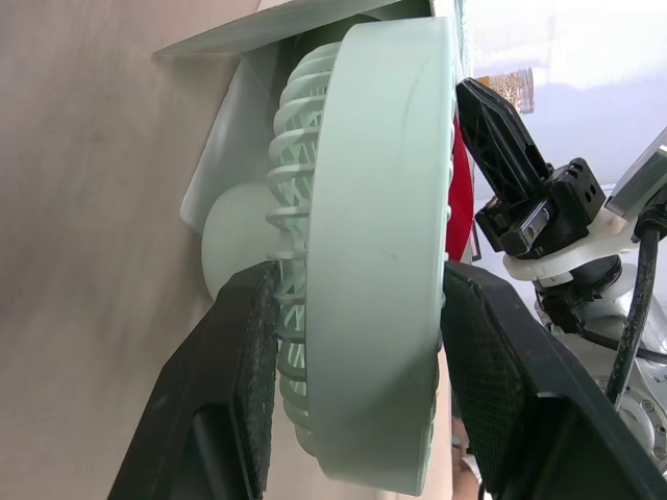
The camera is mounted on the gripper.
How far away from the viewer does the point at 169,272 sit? 142 millimeters
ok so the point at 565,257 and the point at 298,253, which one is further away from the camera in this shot the point at 565,257
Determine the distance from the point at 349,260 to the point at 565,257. 193 millimeters
